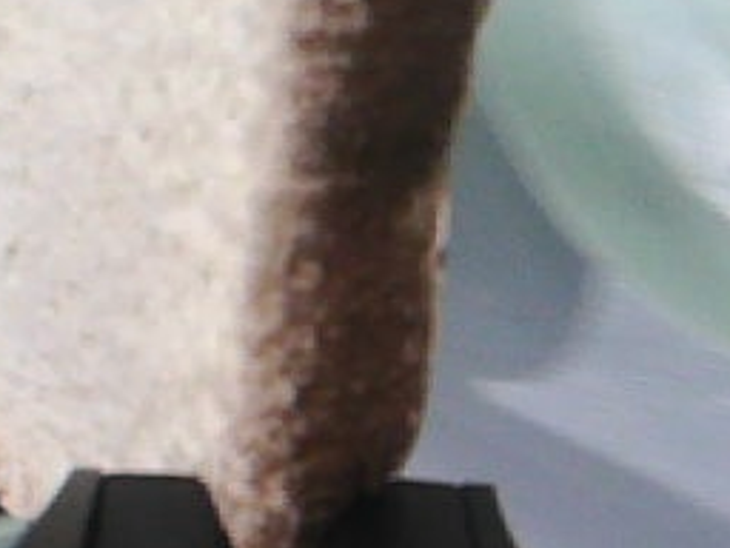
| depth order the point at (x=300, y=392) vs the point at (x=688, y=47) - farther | The point at (x=688, y=47) |
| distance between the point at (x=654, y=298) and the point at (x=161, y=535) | 6.8 in |
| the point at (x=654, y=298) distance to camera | 10.3 in |
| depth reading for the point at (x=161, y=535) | 4.1 in |
